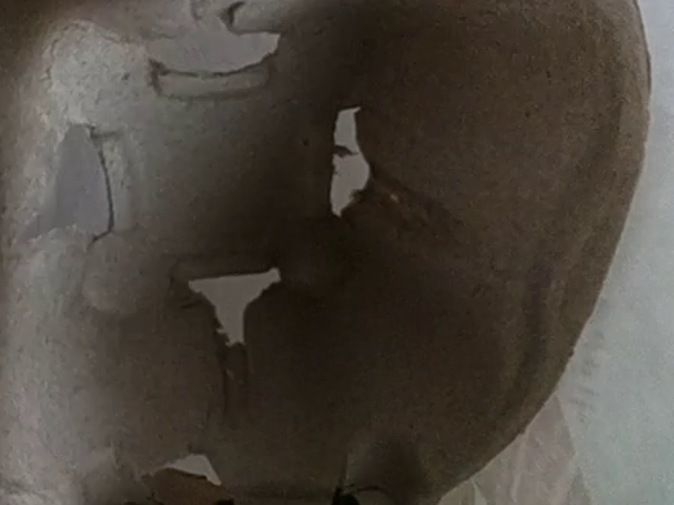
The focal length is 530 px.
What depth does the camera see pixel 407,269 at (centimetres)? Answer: Depth: 8.8 centimetres.
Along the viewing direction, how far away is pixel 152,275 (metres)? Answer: About 0.094 metres.
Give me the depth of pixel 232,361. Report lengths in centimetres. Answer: Around 9.4 centimetres.
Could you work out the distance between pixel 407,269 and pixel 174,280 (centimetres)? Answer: The distance is about 4.4 centimetres.
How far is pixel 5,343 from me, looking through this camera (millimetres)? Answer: About 76 millimetres.
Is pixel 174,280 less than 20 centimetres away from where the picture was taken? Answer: Yes
